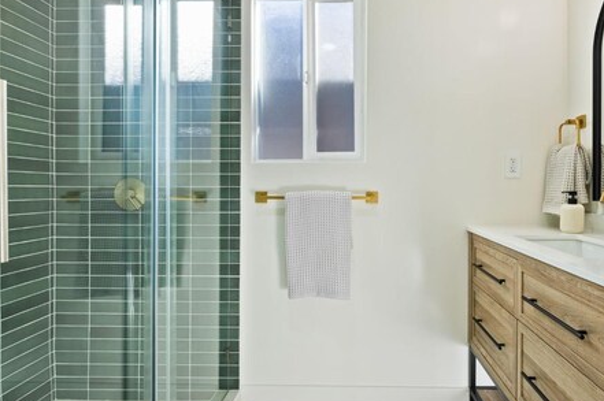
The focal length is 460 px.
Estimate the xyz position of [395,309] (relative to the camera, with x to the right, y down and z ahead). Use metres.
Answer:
(0.45, 0.53, 2.23)

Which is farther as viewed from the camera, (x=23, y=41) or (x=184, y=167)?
(x=184, y=167)

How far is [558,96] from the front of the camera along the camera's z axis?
2121 millimetres

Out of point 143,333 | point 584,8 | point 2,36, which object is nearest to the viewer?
point 2,36

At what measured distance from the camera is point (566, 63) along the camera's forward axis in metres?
2.11

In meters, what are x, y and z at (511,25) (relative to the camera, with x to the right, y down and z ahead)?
(1.01, -0.84, 2.12)

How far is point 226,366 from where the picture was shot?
2235 mm

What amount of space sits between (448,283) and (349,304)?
19.2 inches

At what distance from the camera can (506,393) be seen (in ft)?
5.41

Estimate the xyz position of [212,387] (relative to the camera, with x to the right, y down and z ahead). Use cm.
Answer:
(-38, 81, 209)

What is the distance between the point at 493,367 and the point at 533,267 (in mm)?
583

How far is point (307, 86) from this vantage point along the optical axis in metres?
2.27

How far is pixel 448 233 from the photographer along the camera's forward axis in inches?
86.4

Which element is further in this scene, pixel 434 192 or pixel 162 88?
pixel 434 192

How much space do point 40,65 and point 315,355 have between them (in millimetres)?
1669

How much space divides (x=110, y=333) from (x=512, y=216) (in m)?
1.77

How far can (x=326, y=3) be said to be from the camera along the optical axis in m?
2.25

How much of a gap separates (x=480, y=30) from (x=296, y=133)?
1.01 m

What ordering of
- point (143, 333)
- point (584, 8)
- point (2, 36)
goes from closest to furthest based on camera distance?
point (2, 36) → point (143, 333) → point (584, 8)

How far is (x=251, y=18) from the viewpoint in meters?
2.23

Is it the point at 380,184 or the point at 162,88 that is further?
the point at 380,184

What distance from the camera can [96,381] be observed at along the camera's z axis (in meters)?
1.39

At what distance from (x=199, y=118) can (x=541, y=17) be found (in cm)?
167
